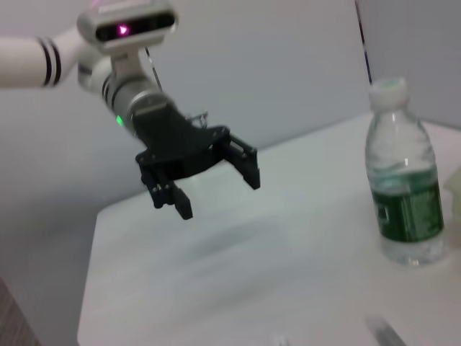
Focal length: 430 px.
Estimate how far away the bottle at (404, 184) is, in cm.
40.7
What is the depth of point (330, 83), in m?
0.872
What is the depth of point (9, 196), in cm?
80.9
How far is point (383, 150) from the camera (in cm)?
38.5
